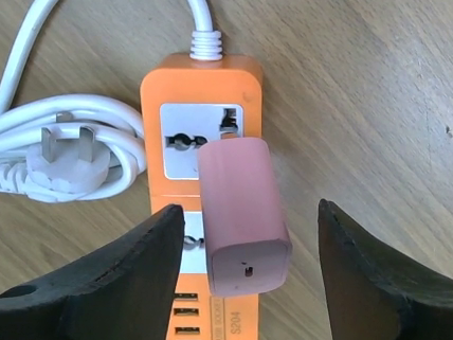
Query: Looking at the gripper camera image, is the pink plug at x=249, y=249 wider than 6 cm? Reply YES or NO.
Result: NO
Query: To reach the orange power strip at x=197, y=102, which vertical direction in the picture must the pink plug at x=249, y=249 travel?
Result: up
